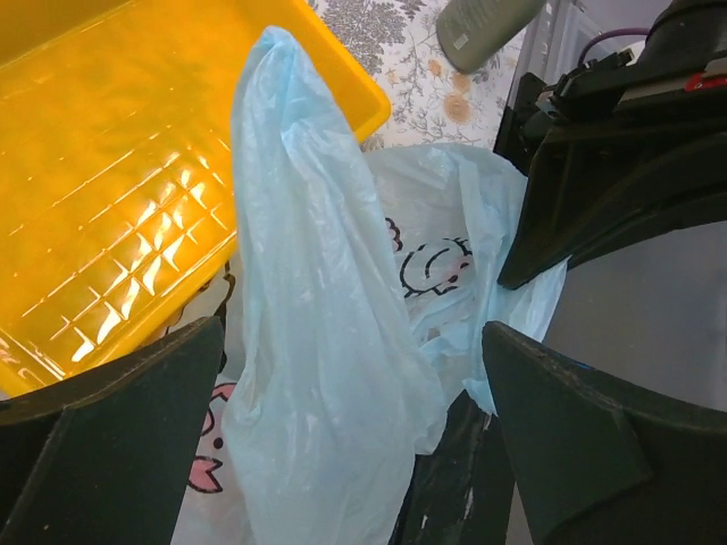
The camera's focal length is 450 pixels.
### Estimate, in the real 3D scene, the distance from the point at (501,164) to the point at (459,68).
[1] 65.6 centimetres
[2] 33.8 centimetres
2

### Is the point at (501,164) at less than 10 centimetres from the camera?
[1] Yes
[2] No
2

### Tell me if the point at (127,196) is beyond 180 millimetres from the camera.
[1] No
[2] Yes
2

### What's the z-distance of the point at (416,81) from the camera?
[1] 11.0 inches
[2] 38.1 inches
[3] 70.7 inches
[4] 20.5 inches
4

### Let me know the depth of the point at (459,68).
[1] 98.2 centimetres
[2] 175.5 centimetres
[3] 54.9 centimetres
3

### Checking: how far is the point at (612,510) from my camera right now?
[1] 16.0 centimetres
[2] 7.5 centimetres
2

